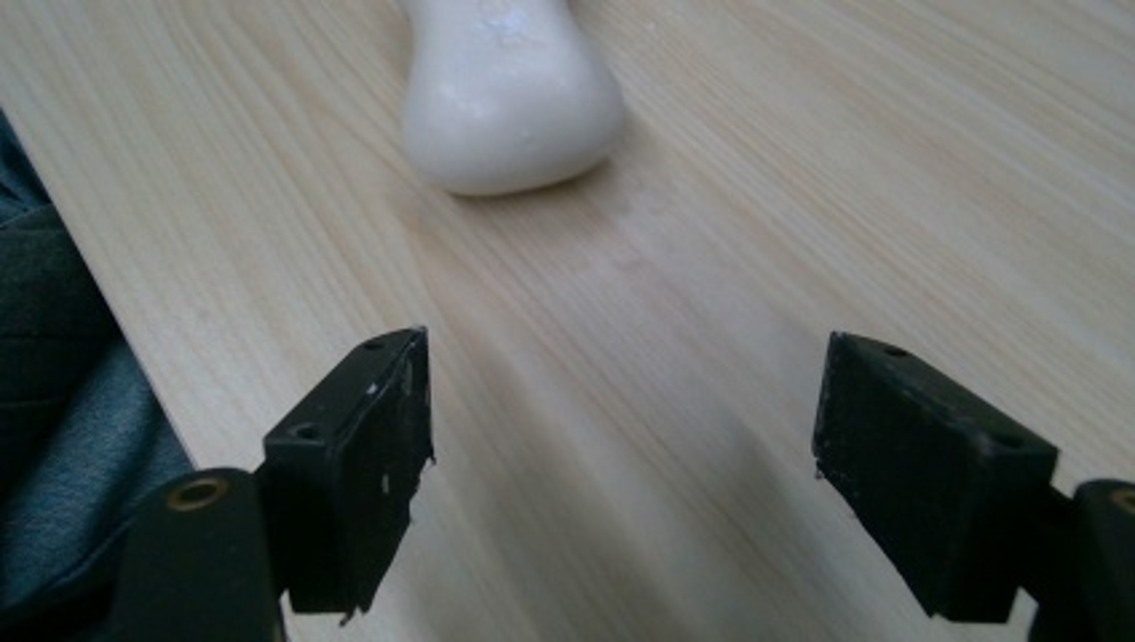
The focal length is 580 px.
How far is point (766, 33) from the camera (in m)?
0.168
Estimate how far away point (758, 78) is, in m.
0.162
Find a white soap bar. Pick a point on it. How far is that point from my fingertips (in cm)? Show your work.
Where the fingertips would meet: pixel (612, 354), depth ≈ 11.2 cm
White soap bar: pixel (515, 100), depth ≈ 12.5 cm
Ahead = object depth − fingertip depth = 12.5 − 11.2 = 1.3 cm
Right of the fingertips ≈ -2.0 cm
Down from the fingertips ≈ -5.4 cm
Total distance = √(ahead² + right² + down²) = √(1.3² + (-2.0)² + (-5.4)²) = 5.9 cm
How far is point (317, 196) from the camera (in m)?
0.151
